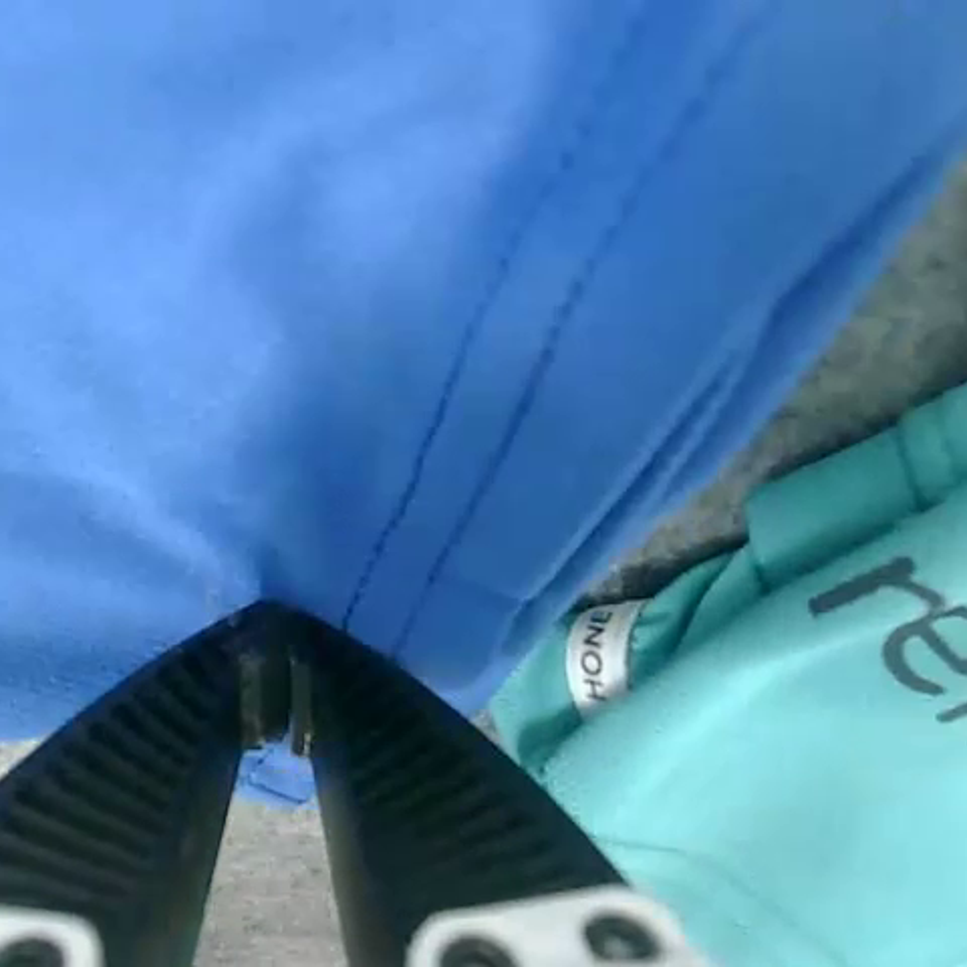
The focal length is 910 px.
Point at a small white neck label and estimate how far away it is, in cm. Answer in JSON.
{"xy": [603, 655], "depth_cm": 13.1}
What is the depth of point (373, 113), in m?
0.10
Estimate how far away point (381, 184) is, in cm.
10.5
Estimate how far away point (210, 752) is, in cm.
10.6
